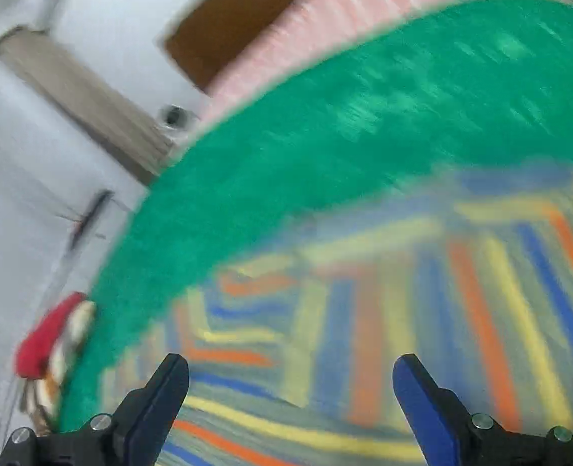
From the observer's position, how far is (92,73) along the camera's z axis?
1.964 m

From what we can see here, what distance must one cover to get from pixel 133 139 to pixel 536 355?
2.642 meters

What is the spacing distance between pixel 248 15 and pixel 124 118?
134.7 cm

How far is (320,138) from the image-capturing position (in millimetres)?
454

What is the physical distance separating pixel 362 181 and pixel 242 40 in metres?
1.660

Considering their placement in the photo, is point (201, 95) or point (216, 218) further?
point (201, 95)

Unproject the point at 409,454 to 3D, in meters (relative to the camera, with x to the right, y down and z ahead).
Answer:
(0.070, 0.122, 0.133)

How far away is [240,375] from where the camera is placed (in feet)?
0.816

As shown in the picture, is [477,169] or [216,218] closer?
[477,169]

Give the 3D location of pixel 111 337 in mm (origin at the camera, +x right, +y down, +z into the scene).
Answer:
(-352, 198, 528)

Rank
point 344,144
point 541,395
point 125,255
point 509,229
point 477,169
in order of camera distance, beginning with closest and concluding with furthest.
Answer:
1. point 541,395
2. point 509,229
3. point 477,169
4. point 344,144
5. point 125,255

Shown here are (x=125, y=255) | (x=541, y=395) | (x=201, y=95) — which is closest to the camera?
(x=541, y=395)

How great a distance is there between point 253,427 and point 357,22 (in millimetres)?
1193

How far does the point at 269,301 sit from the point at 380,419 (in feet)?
0.520

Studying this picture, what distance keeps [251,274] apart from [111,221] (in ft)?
7.449

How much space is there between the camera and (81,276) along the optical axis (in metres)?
1.955

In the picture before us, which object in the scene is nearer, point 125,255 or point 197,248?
point 197,248

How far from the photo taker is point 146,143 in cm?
229.6

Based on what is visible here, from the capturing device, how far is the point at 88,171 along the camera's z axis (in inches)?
82.96

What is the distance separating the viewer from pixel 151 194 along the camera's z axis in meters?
1.055

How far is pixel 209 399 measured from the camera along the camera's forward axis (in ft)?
0.826

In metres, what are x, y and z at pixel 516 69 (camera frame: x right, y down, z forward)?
(0.273, -0.211, 0.262)

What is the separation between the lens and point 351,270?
0.250m
